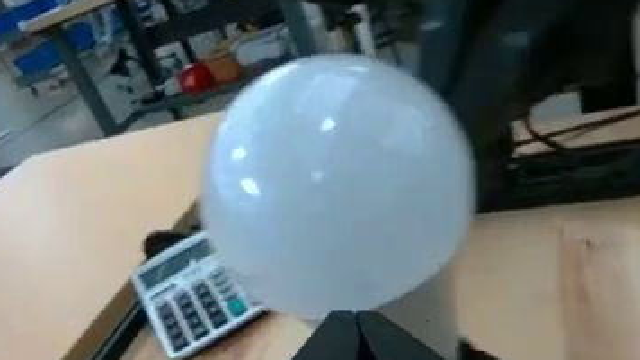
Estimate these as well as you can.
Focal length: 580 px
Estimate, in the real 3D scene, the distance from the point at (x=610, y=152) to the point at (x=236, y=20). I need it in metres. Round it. approx. 2.77 m
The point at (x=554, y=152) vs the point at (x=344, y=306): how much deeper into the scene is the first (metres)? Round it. approx. 0.51 m
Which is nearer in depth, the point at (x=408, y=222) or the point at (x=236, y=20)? the point at (x=408, y=222)
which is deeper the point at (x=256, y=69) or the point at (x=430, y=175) the point at (x=256, y=69)
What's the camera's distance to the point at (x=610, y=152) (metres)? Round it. approx. 0.58 m
